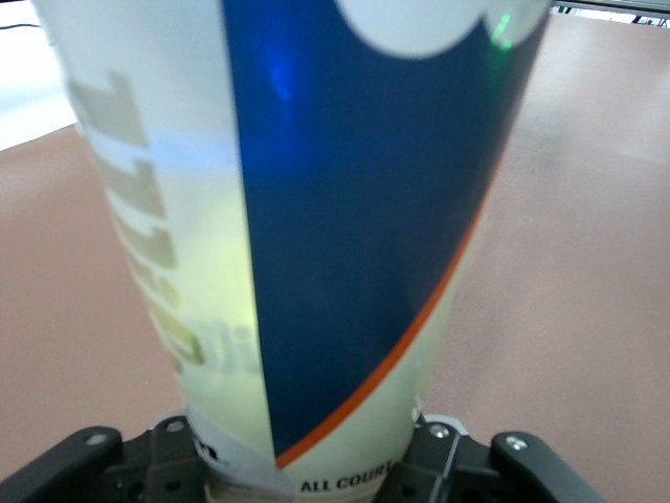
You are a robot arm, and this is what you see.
**Question:** Is the spot at pixel (610, 375) set back farther from the camera than the spot at pixel (87, 420)? (yes/no)
**Answer:** yes

**Question:** Please tell me the depth of the spot at pixel (612, 355) as seen from the camera. Reply in plain English.
**Answer:** The depth is 22.0 centimeters.

**Question:** How much farther from the camera is the spot at pixel (627, 443) than the spot at pixel (398, 377)? Reply in plain English.
**Answer:** About 10.1 centimeters further away.

